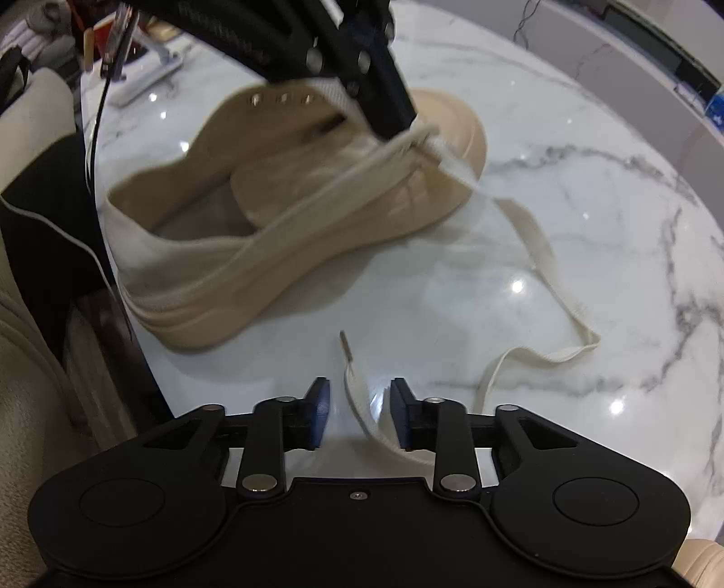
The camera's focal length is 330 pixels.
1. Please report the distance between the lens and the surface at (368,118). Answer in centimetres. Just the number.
13.1
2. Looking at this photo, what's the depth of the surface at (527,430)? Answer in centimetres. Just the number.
7.9
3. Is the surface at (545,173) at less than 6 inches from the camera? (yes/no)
No
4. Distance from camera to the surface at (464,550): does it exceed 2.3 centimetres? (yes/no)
Yes
